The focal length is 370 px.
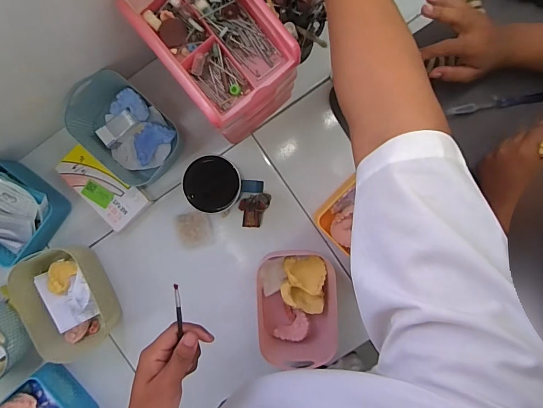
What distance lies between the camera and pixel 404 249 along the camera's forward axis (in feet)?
0.928

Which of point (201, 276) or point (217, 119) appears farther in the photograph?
point (201, 276)

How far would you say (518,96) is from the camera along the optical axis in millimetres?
627

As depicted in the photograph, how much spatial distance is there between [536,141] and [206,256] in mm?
517

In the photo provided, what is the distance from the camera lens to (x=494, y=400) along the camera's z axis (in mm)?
216

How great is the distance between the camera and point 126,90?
22.98 inches

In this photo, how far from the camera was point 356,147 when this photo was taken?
35.8cm

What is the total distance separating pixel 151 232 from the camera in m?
0.623

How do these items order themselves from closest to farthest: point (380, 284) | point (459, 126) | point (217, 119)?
1. point (380, 284)
2. point (217, 119)
3. point (459, 126)

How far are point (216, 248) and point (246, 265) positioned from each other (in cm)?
5.7

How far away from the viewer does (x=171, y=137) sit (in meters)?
0.596

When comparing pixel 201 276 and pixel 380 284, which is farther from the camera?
pixel 201 276

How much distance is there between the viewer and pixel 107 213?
23.56 inches

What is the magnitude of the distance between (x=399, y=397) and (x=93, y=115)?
0.573 m

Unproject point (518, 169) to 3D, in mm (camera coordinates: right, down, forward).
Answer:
(336, -47, 534)

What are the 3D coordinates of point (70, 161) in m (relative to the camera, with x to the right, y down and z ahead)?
(-0.329, -0.069, 0.585)

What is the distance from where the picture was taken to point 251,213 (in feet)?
2.051

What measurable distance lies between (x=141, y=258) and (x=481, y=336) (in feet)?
1.740

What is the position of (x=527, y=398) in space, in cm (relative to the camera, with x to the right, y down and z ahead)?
(13.8, 10.5, 21.4)

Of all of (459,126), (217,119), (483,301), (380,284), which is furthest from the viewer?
(459,126)

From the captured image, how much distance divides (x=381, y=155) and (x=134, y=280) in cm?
49.1

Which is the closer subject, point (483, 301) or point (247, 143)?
point (483, 301)

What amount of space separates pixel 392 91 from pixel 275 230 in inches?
14.10
